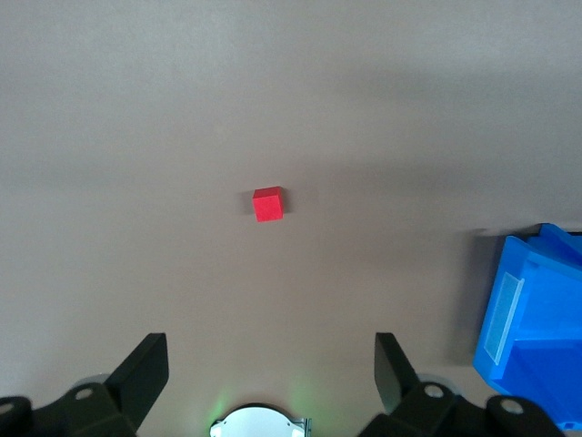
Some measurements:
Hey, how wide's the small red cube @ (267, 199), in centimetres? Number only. 3.7
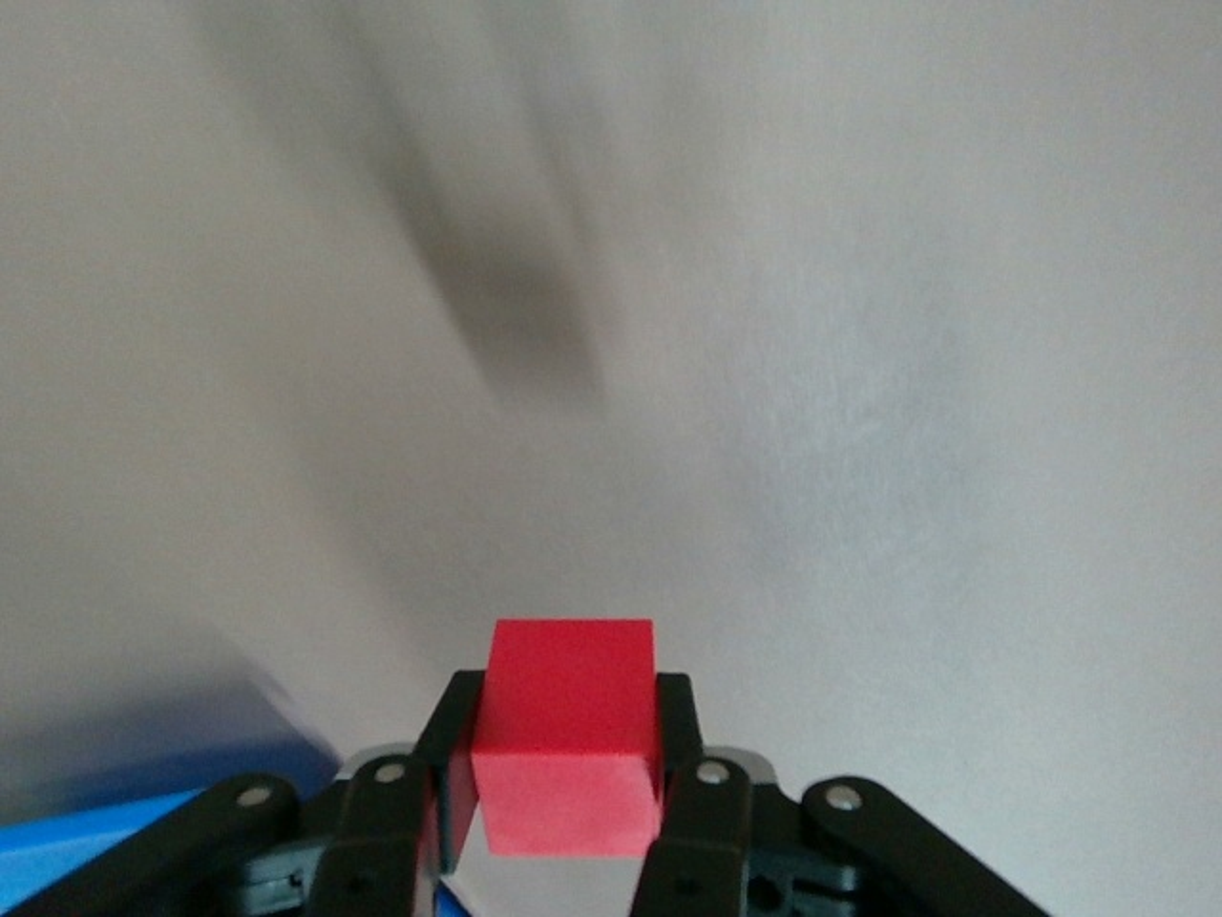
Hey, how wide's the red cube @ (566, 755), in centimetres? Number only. 3.3
